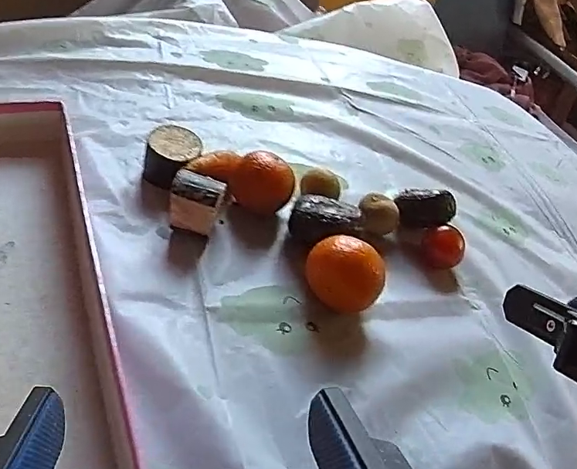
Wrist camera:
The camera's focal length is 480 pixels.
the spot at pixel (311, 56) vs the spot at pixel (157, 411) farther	the spot at pixel (311, 56)
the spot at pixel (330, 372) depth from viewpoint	0.214 m
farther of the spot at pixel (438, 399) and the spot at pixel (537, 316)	the spot at pixel (438, 399)
